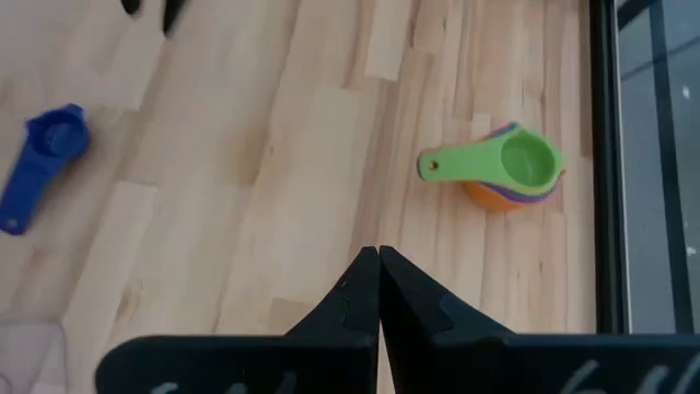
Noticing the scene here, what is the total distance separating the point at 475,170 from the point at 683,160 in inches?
68.65

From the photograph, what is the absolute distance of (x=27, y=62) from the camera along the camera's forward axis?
37.7 cm

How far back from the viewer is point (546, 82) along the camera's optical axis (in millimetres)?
450

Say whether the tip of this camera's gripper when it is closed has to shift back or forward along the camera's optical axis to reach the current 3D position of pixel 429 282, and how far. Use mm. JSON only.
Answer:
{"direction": "back", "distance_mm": 31}

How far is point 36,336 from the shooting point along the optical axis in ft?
1.029

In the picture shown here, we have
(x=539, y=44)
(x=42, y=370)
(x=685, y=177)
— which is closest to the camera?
(x=42, y=370)

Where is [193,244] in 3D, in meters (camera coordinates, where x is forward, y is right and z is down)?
(0.350, -0.151, 0.046)

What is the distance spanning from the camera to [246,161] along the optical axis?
14.87 inches

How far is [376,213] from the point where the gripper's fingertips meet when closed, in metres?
0.272

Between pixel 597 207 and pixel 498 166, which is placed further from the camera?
pixel 597 207

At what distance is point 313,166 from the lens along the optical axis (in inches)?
15.15

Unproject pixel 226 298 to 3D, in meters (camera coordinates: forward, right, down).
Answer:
(0.341, -0.114, 0.097)

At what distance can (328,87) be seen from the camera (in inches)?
16.21

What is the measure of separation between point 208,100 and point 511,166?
0.329 meters

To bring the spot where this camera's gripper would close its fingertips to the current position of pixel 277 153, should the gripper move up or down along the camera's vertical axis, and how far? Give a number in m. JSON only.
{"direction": "up", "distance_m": 0.066}

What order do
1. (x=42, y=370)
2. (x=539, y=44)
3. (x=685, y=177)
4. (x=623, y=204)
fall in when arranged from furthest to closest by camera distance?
(x=685, y=177), (x=539, y=44), (x=623, y=204), (x=42, y=370)

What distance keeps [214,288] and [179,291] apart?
3.3 centimetres

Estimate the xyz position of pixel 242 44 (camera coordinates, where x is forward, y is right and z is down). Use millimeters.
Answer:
(414, -121, -180)

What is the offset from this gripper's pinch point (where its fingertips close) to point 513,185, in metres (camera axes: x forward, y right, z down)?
(0.220, 0.147, -0.030)

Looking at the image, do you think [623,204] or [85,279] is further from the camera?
[623,204]

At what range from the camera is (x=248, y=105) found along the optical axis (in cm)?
39.5

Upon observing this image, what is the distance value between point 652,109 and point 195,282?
6.431 feet

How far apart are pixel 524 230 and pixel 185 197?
36.8 cm

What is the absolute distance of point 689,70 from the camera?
160.5 centimetres

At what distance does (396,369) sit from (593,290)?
1.333 feet

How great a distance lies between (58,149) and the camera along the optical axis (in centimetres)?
34.8
